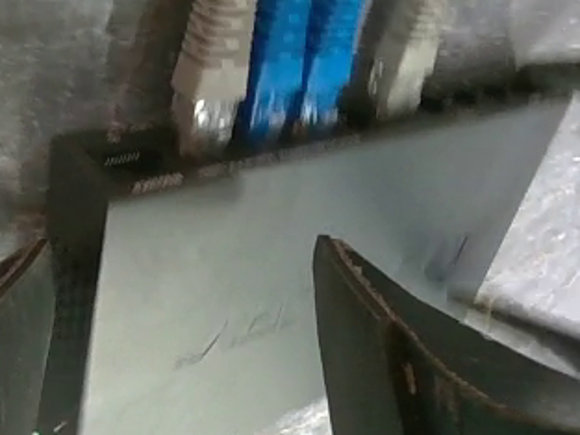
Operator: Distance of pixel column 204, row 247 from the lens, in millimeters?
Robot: The depth is 157 mm.
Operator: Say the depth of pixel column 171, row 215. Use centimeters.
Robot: Maybe 14.4 cm.
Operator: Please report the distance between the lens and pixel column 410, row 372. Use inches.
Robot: About 3.7 in.
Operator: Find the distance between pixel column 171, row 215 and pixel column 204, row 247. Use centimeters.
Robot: ~1.5 cm
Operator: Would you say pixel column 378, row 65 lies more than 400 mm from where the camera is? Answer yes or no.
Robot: no
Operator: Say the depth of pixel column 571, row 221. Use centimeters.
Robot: Maybe 37.3 cm.
